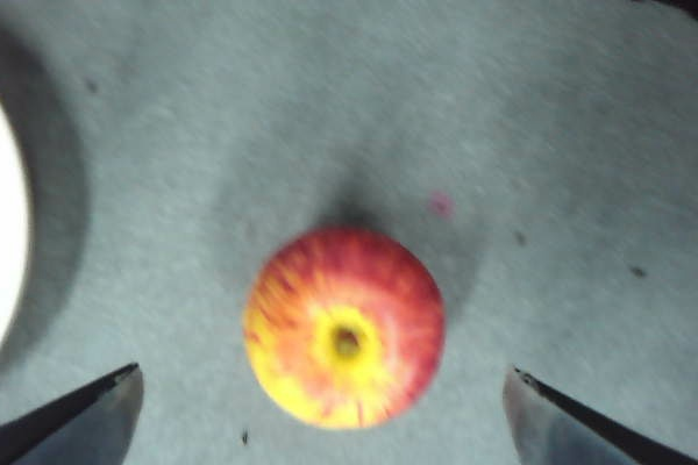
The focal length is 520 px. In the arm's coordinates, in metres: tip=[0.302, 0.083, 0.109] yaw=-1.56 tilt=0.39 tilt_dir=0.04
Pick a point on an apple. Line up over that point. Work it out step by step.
Apple: pixel (344, 328)
Going straight down, the gripper lands at: (334, 358)
Offset right in the image ≈ 0.003 m
Offset up in the image ≈ 0.010 m
Image right, in the arm's axes = (cos(yaw), sin(yaw)) = (cos(-1.56), sin(-1.56)) = (0.011, -1.000)
Image up, in the arm's axes = (-sin(yaw), cos(yaw)) = (1.000, 0.011)
Move = offset right × image right + offset up × image up = 0.003 × (0.011, -1.000) + 0.010 × (1.000, 0.011) = (0.010, -0.003) m
New position = tip + move = (0.302, 0.083) + (0.010, -0.003) = (0.312, 0.080) m
Distance to move = √(0.010² + (-0.003)²) = 0.010 m
Lined up before the move (within 0.02 m)? 0.010 < 0.02, so yes
